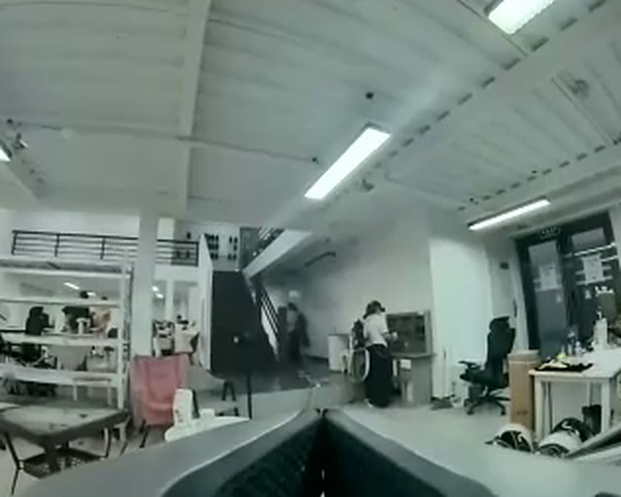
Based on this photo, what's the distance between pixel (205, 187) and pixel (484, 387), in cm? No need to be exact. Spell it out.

four hundred fifty-eight centimetres

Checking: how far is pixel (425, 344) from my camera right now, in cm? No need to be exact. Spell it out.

three hundred ninety-eight centimetres

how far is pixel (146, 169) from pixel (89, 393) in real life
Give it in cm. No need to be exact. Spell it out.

two hundred fifty-eight centimetres

